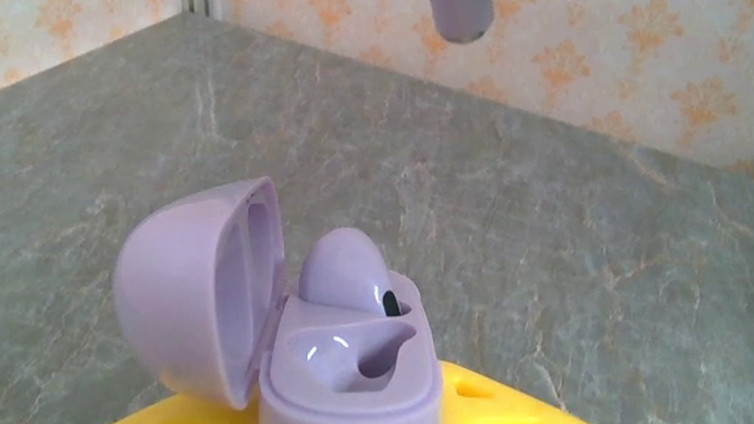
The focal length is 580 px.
Q: To grasp the lavender earbud located at (343, 275), what opening width is needed?
A: 12 mm.
Q: The lavender earbud located at (343, 275) to the lid located at (198, 269), how far?
A: 26 mm.
Q: What's the distance to the lid located at (198, 269) from the camera position?
A: 57 mm.
Q: Given the lavender earbud located at (343, 275) and the lavender charging case located at (209, 313), return the one closer to the camera.
A: The lavender charging case.
